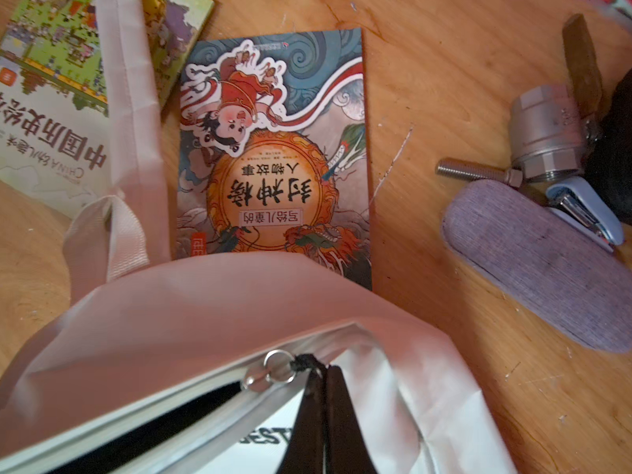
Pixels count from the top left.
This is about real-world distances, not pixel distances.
distance the spot at (347, 222) and the spot at (305, 432) 17.6 cm.
At what distance from the camera does the spot at (526, 167) appear? 20.2 cm.
Is the spot at (305, 432) or is the spot at (45, 173) the farther one from the camera? The spot at (45, 173).
